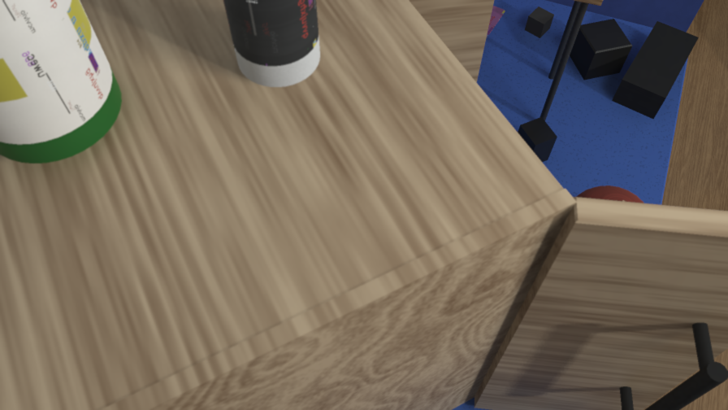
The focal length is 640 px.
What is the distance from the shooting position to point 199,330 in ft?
0.85

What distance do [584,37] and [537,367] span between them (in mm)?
432

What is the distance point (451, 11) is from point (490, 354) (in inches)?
10.33

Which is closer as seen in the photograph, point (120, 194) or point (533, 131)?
point (120, 194)

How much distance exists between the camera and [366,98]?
12.79 inches

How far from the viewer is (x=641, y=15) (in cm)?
89.7

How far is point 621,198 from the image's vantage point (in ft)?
1.90

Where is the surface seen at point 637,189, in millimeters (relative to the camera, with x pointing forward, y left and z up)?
(672, -285, 16)

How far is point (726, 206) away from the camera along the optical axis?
1.71 meters

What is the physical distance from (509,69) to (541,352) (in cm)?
42.7

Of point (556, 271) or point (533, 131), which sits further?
point (533, 131)

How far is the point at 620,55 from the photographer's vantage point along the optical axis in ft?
2.39

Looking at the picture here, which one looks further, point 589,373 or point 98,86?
point 589,373

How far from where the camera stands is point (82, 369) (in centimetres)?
25.1

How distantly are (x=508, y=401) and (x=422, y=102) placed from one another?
0.30m

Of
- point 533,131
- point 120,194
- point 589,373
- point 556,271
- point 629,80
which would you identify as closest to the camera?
point 120,194

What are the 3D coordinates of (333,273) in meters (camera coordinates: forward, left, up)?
(0.273, 0.013, -0.029)

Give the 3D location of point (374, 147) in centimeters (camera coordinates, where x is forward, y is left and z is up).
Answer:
(30.8, -0.5, 2.7)

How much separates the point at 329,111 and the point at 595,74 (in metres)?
0.52

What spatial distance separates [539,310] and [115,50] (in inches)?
10.79

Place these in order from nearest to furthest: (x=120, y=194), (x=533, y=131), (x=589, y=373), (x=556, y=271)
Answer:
(x=120, y=194), (x=556, y=271), (x=589, y=373), (x=533, y=131)

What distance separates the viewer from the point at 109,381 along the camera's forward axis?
248 mm

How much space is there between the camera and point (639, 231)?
28.7cm
